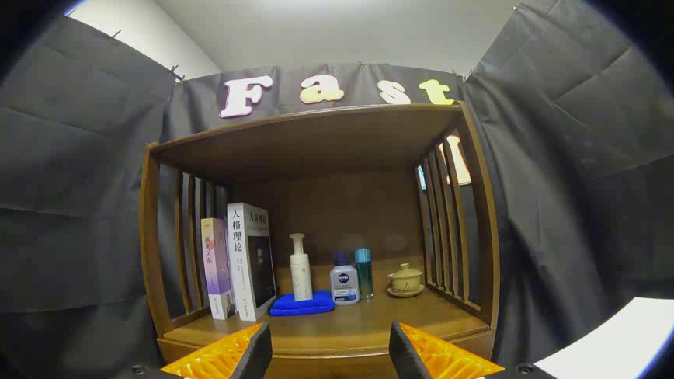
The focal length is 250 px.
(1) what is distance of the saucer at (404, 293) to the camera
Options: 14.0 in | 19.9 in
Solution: 19.9 in
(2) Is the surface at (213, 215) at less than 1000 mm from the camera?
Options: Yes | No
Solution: Yes
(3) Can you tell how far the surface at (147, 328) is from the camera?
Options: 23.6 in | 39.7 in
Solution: 23.6 in
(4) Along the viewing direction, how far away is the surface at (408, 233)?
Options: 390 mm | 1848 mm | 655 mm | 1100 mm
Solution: 655 mm
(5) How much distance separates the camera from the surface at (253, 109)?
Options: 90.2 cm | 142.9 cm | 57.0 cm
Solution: 142.9 cm
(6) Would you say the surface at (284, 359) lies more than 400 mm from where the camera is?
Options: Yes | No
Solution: No
